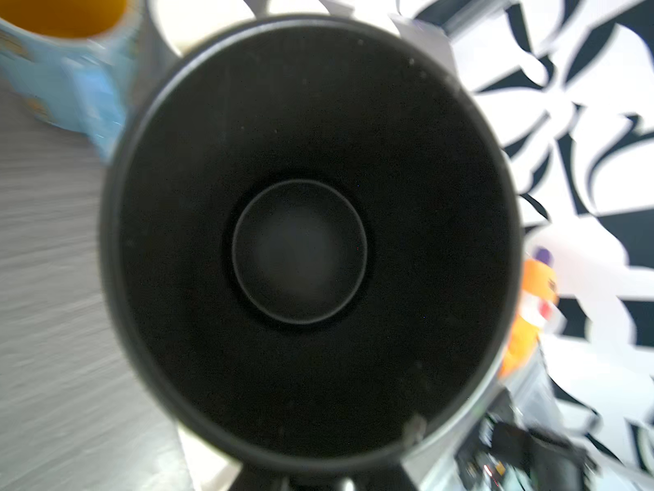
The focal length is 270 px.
what is distance between point (x=49, y=406) and point (x=94, y=325)
Use cm.
=> 5.7 cm
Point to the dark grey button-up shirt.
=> No dark grey button-up shirt in this image
Point to a blue mug.
=> (x=57, y=72)
